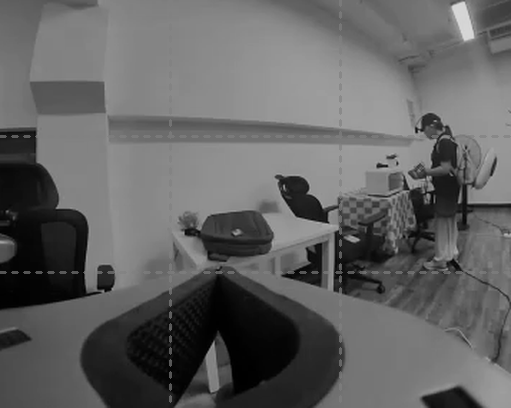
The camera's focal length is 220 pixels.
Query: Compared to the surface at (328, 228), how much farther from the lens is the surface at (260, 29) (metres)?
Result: 0.36 m.
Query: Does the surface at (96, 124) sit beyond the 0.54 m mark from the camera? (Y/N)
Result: Y.
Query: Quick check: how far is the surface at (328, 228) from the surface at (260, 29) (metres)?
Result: 1.73 m.
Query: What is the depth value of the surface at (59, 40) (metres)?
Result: 0.64 m.
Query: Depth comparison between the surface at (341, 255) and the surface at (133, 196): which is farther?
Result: The surface at (341, 255).
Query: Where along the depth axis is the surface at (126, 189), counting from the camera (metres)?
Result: 1.24 m.
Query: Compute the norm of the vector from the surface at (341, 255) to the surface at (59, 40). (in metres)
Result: 2.29 m.
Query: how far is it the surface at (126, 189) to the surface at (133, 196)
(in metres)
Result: 0.07 m.
